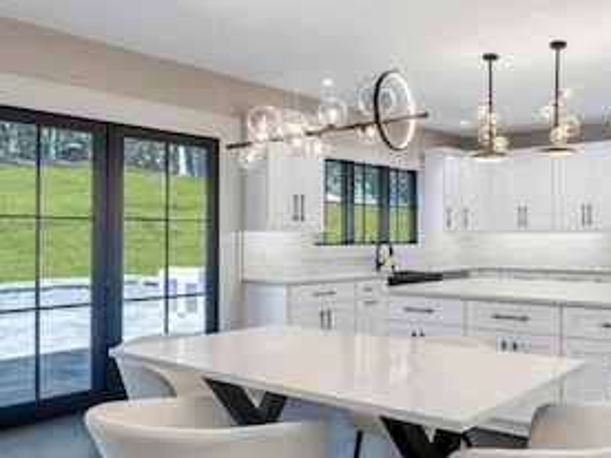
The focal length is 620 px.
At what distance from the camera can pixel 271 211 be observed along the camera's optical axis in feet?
18.2

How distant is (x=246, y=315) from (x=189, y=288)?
579mm

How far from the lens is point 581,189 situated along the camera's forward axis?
6680 mm

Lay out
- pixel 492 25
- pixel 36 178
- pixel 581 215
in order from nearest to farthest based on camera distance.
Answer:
1. pixel 492 25
2. pixel 36 178
3. pixel 581 215

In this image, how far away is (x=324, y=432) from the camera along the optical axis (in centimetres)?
211

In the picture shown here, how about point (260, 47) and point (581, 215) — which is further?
point (581, 215)

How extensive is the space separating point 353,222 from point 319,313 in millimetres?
1586

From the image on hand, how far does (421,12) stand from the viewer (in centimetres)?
378

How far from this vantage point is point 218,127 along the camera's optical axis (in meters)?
5.62

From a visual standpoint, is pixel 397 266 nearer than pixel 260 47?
No

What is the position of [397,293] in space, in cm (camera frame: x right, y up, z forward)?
(65, -44, 420)

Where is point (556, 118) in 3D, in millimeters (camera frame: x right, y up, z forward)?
(1737, 774, 4010)

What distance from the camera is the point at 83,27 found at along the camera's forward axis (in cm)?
466

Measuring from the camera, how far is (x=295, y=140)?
3122 millimetres

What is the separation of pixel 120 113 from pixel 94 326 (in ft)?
5.10

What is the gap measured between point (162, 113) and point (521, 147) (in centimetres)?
459

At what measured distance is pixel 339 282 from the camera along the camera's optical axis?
5.81 metres

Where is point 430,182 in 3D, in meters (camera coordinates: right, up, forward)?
(1.57, 0.57, 7.48)

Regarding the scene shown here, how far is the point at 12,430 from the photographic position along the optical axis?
177 inches

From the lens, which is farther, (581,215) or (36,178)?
(581,215)

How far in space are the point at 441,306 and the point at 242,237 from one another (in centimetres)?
230

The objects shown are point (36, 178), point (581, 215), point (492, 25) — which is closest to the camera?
point (492, 25)

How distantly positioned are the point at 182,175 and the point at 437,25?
8.06 ft
